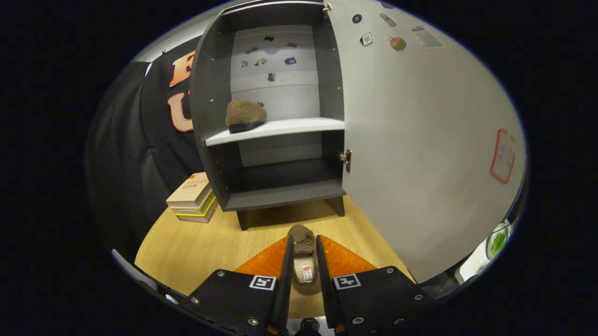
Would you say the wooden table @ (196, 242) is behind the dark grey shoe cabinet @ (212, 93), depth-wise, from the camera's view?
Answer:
yes
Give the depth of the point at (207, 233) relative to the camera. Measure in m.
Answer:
0.400
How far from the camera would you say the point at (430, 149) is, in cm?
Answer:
13.3
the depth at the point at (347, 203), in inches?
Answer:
20.9
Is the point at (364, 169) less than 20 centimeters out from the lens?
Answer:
no
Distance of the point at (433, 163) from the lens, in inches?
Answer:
5.2
